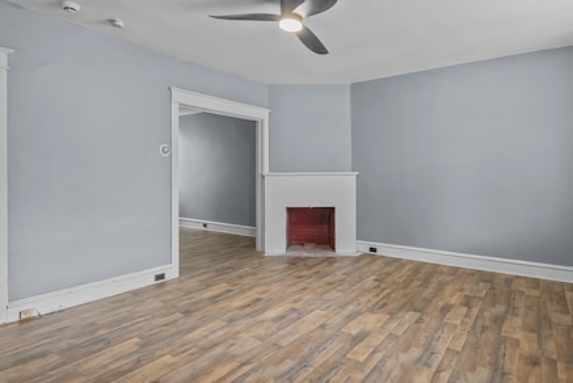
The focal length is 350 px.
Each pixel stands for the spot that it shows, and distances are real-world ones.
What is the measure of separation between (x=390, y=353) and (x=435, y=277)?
6.30 ft

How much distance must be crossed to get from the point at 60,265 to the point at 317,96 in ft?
12.6

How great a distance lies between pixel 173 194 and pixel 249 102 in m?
1.78

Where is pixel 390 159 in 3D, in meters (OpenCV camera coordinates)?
(1.48, -0.47, 4.87)

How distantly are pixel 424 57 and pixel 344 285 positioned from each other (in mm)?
2781

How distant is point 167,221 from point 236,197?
2.78 m

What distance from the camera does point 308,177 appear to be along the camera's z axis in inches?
202

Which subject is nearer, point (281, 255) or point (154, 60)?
point (154, 60)

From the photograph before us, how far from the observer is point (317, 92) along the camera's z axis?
527 cm

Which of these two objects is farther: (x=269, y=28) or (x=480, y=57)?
(x=480, y=57)

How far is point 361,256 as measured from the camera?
4922mm

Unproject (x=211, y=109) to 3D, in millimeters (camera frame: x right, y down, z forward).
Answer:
(-945, -1061, 4485)

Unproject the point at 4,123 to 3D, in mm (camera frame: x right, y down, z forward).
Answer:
(-2217, -542, 2856)

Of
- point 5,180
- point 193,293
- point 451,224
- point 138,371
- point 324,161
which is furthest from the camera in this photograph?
point 324,161

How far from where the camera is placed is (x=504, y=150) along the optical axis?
399 cm

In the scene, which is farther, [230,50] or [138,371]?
[230,50]

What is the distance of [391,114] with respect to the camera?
4827 mm

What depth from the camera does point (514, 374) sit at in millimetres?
2047

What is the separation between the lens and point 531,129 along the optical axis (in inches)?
150

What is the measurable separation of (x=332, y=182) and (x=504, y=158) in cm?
222

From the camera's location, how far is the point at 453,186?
4.38 metres

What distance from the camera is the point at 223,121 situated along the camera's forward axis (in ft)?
22.9

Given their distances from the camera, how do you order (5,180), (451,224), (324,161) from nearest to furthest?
(5,180), (451,224), (324,161)
